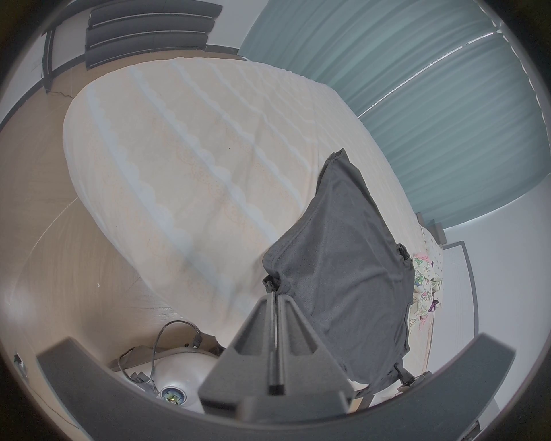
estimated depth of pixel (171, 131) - 13.6 cm
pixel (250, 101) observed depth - 23.7 cm
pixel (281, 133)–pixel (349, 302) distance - 31.5 cm
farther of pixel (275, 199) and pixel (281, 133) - pixel (281, 133)
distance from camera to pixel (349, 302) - 20.6 cm
